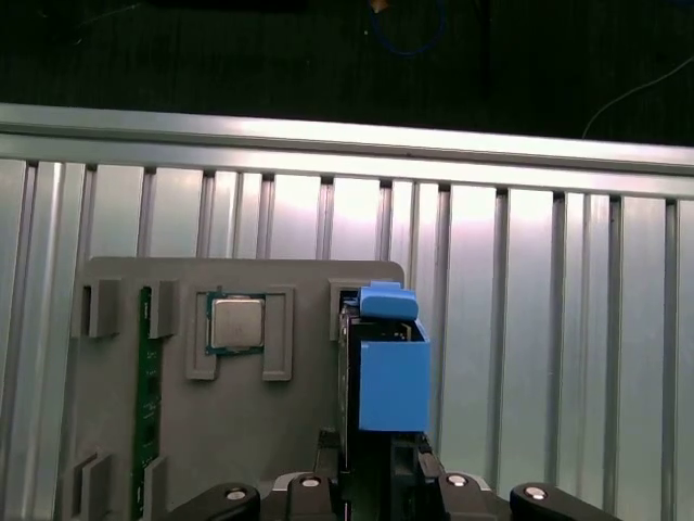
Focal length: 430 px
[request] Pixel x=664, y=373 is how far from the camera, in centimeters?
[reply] ~28.6 cm.
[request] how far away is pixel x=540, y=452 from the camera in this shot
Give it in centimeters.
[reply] ~28.1 cm.
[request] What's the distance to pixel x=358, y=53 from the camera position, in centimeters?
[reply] ~111.9 cm.
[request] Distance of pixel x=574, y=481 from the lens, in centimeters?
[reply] ~28.0 cm.
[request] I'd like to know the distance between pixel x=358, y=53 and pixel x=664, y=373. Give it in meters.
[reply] ~1.060 m.
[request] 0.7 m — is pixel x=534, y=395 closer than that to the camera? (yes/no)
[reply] Yes.
